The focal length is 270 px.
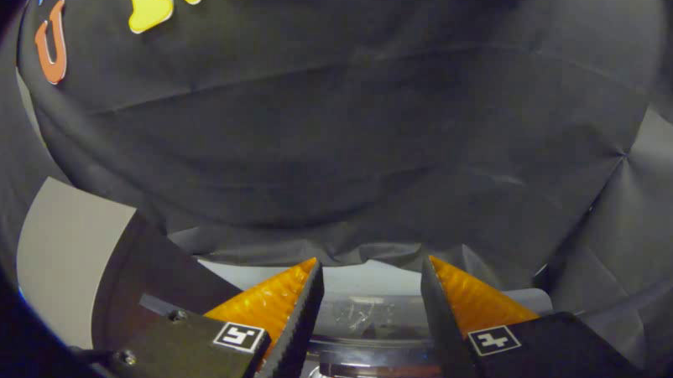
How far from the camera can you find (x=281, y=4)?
285 mm

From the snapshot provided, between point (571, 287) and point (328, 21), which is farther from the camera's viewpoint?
point (571, 287)

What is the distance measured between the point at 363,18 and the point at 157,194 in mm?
870

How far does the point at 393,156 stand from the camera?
55.3cm

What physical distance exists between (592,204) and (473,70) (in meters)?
0.465

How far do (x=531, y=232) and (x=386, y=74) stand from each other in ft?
1.900

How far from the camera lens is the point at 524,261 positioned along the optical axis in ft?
2.059

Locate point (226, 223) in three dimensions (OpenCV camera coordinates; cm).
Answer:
(-40.1, 14.9, 91.4)

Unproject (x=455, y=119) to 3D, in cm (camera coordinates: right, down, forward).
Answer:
(21.8, -14.6, 45.0)

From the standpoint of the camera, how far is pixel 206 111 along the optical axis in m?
0.468

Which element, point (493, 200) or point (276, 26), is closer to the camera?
point (276, 26)

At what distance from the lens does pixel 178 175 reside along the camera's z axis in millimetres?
670

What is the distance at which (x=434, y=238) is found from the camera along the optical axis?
0.778 m

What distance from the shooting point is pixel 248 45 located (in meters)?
0.347

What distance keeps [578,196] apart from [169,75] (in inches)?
35.83

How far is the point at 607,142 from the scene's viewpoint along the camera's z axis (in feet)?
1.055

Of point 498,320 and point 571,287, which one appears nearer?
point 498,320
